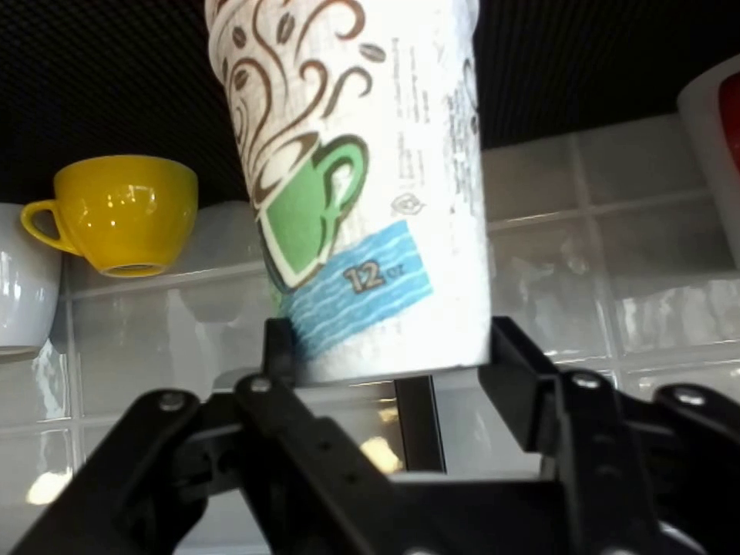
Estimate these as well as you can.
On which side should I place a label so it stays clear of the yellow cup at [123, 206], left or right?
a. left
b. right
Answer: b.
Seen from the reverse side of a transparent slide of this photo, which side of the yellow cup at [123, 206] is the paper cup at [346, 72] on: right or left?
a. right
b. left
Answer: b.
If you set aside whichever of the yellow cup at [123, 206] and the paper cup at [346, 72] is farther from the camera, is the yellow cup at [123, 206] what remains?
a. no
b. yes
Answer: a.
